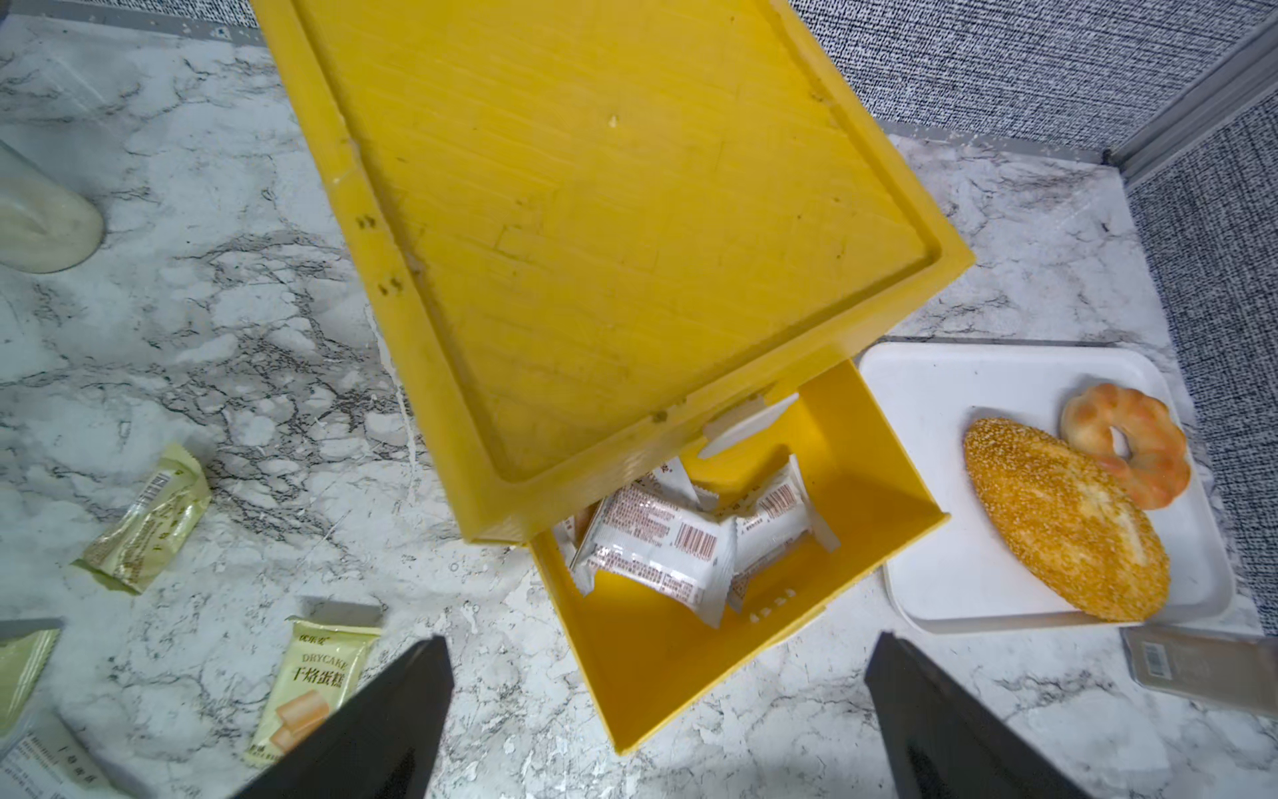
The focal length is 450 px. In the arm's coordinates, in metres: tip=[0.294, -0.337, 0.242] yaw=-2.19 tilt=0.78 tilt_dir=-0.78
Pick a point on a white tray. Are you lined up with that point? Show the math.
White tray: at (960, 586)
Spot straight below the gripper: (609, 595)
Gap right in the picture ≈ 0.277 m
Gap up in the picture ≈ -0.004 m
Picture right, in the arm's axes = (cos(yaw), sin(yaw)) = (cos(-2.19), sin(-2.19)) = (-0.580, -0.814)
Picture up, in the arm's axes = (-sin(yaw), cos(yaw)) = (0.814, -0.580)
Move = gap right · picture right + gap up · picture up = 0.277 · (-0.580, -0.814) + (-0.004) · (0.814, -0.580) = (-0.164, -0.223) m
New position = tip + move = (0.294, -0.337) + (-0.164, -0.223) = (0.130, -0.560) m
Distance to move = √((-0.164)² + (-0.223)²) = 0.277 m
Lined up (within 0.02 m)? 0.277 ≥ 0.02, so no
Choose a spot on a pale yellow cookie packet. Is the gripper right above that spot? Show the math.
Pale yellow cookie packet: at (325, 653)
Spot straight below the gripper: (609, 595)
Gap right in the picture ≈ -0.169 m
Gap up in the picture ≈ -0.035 m
Picture right, in the arm's axes = (cos(yaw), sin(yaw)) = (cos(-2.19), sin(-2.19)) = (-0.580, -0.814)
Picture up, in the arm's axes = (-sin(yaw), cos(yaw)) = (0.814, -0.580)
Move = gap right · picture right + gap up · picture up = -0.169 · (-0.580, -0.814) + (-0.035) · (0.814, -0.580) = (0.070, 0.158) m
New position = tip + move = (0.294, -0.337) + (0.070, 0.158) = (0.364, -0.179) m
Distance to move = √(0.070² + 0.158²) = 0.173 m
Lined up (within 0.02 m)? 0.173 ≥ 0.02, so no
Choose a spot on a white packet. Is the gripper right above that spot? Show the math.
White packet: at (654, 542)
Spot straight below the gripper: (609, 595)
Gap right in the picture ≈ 0.021 m
Gap up in the picture ≈ 0.025 m
Picture right, in the arm's axes = (cos(yaw), sin(yaw)) = (cos(-2.19), sin(-2.19)) = (-0.580, -0.814)
Picture up, in the arm's axes = (-sin(yaw), cos(yaw)) = (0.814, -0.580)
Move = gap right · picture right + gap up · picture up = 0.021 · (-0.580, -0.814) + 0.025 · (0.814, -0.580) = (0.008, -0.032) m
New position = tip + move = (0.294, -0.337) + (0.008, -0.032) = (0.302, -0.369) m
Distance to move = √(0.008² + (-0.032)²) = 0.033 m
Lined up (within 0.02 m)? 0.033 ≥ 0.02, so no
